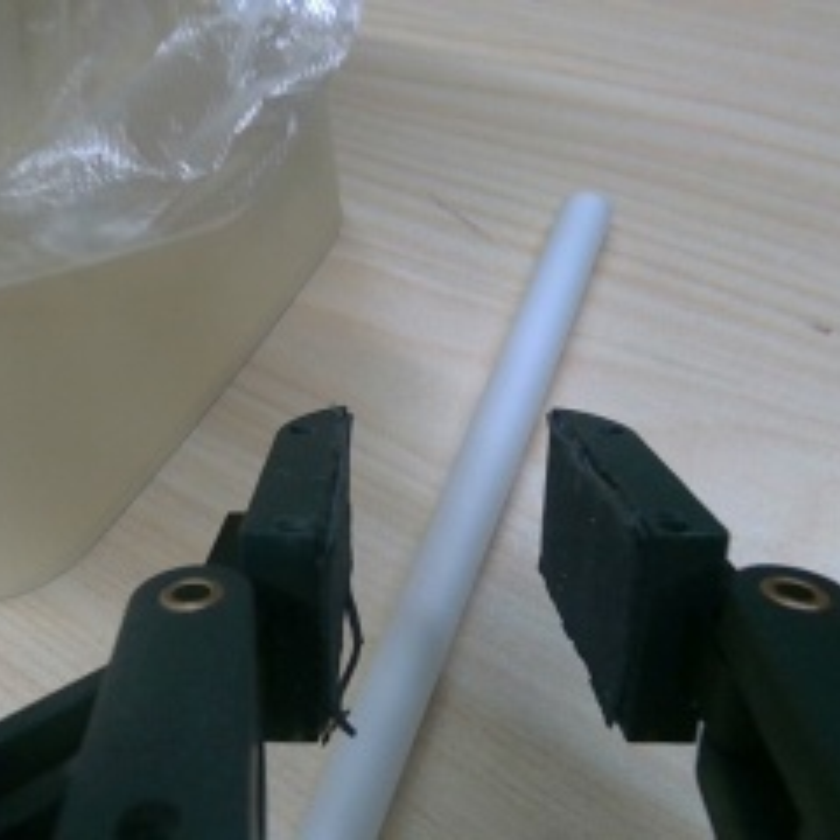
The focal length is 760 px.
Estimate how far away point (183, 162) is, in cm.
10.6
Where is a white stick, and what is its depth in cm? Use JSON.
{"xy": [351, 803], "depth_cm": 12.4}
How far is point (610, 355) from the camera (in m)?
0.17
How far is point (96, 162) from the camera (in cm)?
10.1
